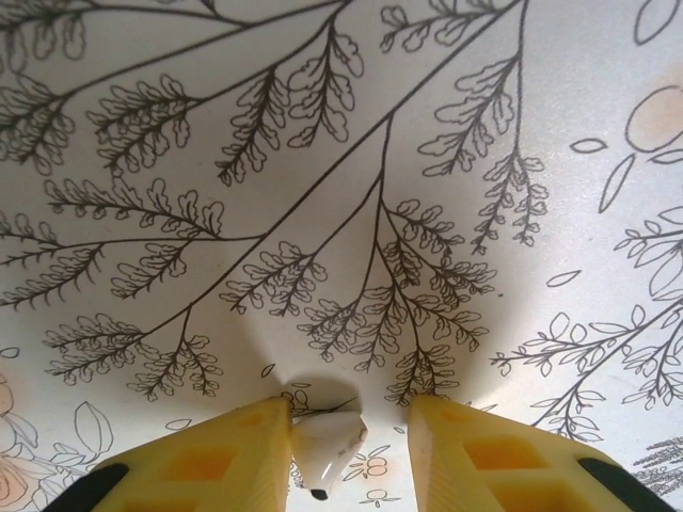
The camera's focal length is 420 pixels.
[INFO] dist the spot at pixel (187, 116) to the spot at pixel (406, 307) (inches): 2
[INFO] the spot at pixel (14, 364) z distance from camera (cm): 8
